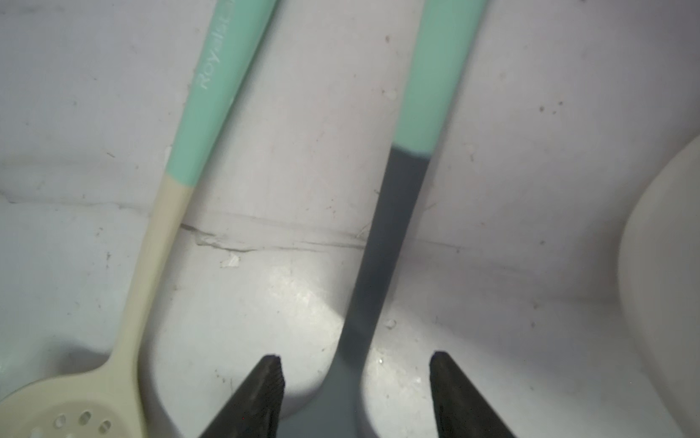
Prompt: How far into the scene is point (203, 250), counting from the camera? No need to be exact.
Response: around 14 cm

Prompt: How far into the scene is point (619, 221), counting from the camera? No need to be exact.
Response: around 9 cm

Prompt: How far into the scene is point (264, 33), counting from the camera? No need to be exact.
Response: around 11 cm

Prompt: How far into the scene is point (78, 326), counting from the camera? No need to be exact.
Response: around 17 cm

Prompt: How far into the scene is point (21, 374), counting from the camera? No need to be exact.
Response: around 19 cm

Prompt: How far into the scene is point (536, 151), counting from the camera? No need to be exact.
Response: around 10 cm

